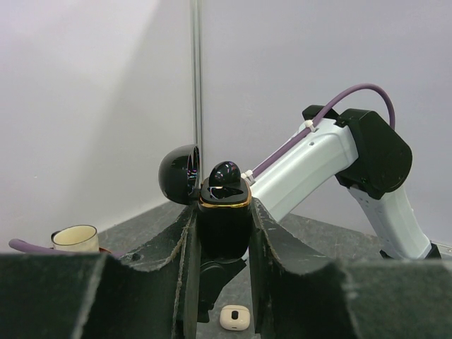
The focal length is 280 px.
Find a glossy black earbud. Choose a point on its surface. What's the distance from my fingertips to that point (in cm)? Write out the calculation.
Where the fingertips would meet: at (226, 205), depth ≈ 14.9 cm
Glossy black earbud: at (224, 173), depth ≈ 13.4 cm
Ahead = object depth - fingertip depth = 13.4 - 14.9 = -1.5 cm
Right of the fingertips ≈ -0.1 cm
Down from the fingertips ≈ -1.7 cm
Distance = sqrt(ahead^2 + right^2 + down^2) = sqrt((-1.5)^2 + (-0.1)^2 + (-1.7)^2) = 2.3 cm
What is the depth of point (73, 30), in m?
0.674
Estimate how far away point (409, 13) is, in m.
0.654
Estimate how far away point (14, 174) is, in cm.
62.7
